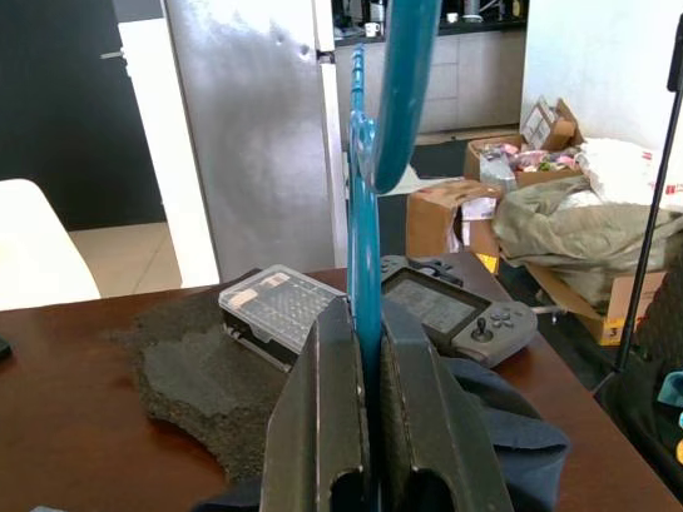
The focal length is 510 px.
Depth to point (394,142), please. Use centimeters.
About 6.6 cm
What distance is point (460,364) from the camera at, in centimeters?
About 32.2 cm
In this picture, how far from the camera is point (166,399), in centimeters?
About 44.2 cm
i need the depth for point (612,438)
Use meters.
About 0.401 m
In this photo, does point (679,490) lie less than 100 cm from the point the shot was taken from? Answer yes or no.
Yes
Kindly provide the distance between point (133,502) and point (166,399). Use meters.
About 0.088 m
